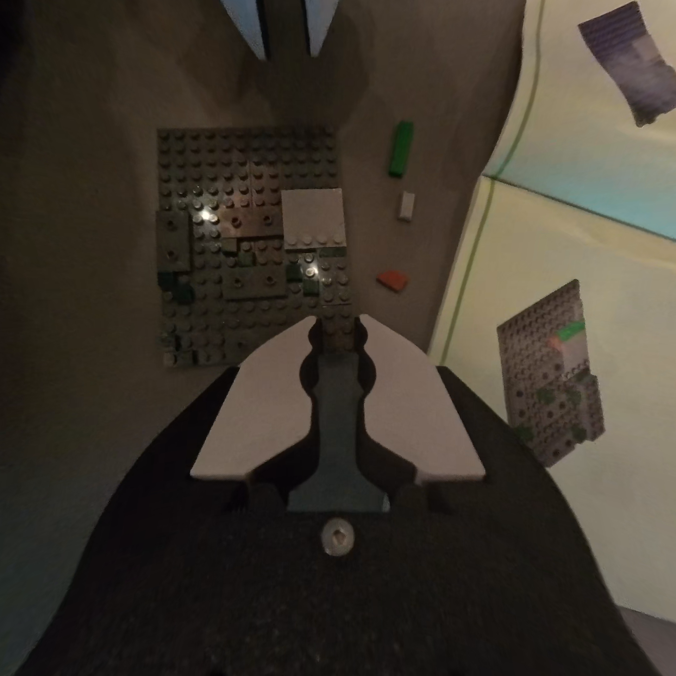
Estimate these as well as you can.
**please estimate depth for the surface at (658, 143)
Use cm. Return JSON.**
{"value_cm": 14.4}

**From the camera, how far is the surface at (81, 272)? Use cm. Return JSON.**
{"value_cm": 14.8}

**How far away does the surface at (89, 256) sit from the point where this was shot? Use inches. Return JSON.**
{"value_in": 5.8}

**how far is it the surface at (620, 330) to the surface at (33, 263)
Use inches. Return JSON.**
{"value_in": 12.4}

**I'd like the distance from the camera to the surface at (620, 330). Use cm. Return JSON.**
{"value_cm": 15.6}

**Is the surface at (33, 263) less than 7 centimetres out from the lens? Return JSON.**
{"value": false}

